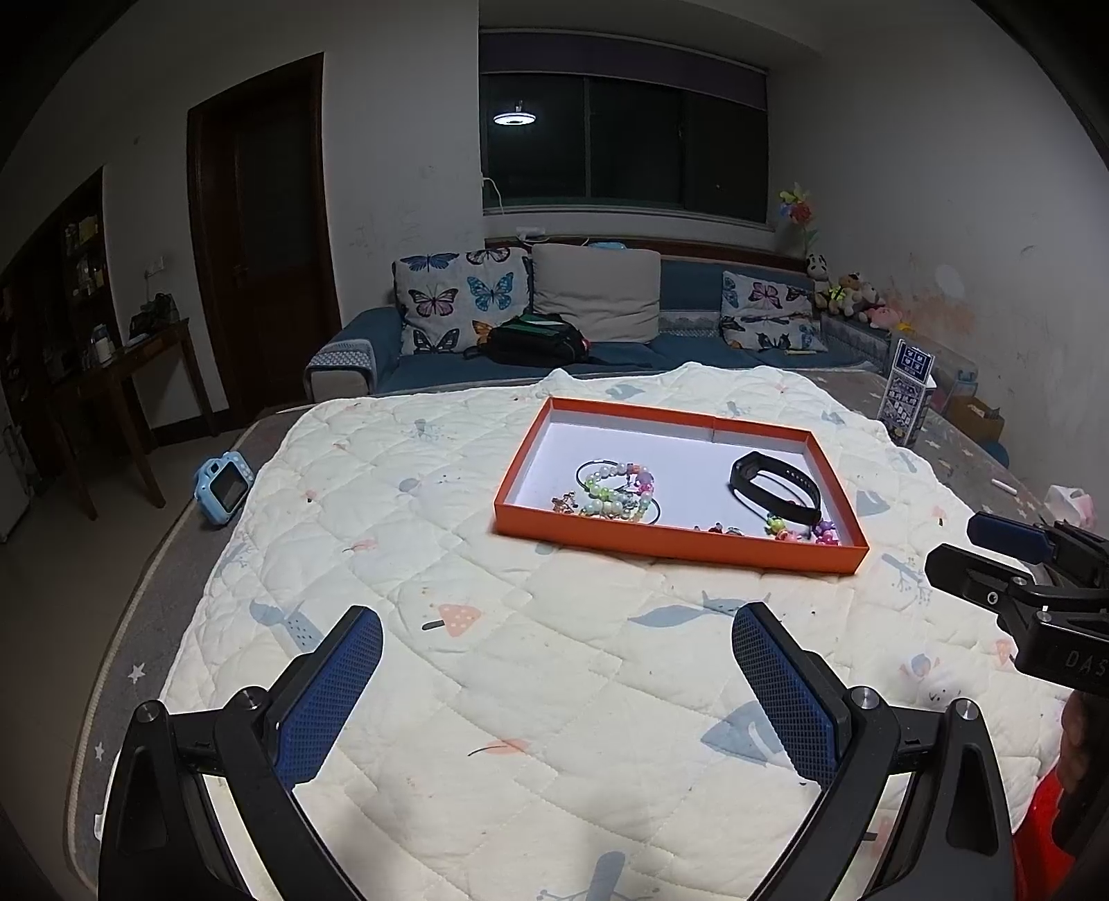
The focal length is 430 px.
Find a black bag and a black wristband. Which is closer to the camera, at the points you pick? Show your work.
Black bag: at (533, 339), depth ≈ 155.6 cm
Black wristband: at (753, 464), depth ≈ 38.0 cm
Depths: 38.0 < 155.6
Answer: black wristband
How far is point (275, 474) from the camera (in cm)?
40.4
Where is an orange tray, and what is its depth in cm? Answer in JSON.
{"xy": [622, 433], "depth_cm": 45.4}
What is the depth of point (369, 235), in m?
1.677
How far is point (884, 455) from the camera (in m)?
0.415
